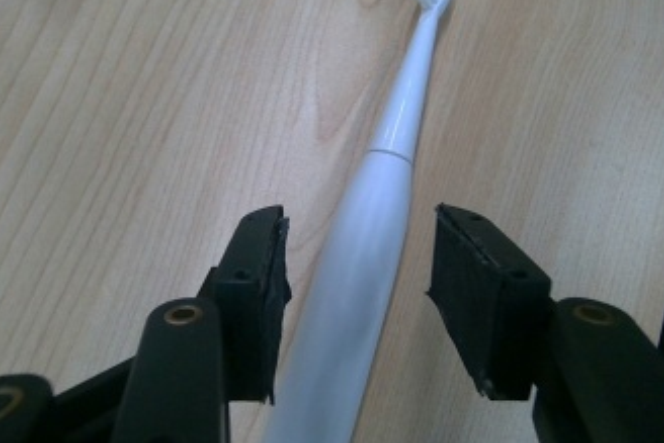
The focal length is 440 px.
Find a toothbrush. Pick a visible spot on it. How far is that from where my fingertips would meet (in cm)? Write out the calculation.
Where the fingertips would meet: pixel (351, 245), depth ≈ 11.4 cm
Toothbrush: pixel (333, 348), depth ≈ 13.5 cm
Ahead = object depth - fingertip depth = 13.5 - 11.4 = 2.1 cm
Right of the fingertips ≈ -0.4 cm
Down from the fingertips ≈ 3.3 cm
Distance = √(ahead² + right² + down²) = √(2.1² + (-0.4)² + 3.3²) = 3.9 cm
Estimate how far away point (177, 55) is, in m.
0.166
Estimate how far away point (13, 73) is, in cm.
16.7
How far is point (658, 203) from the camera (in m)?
0.151
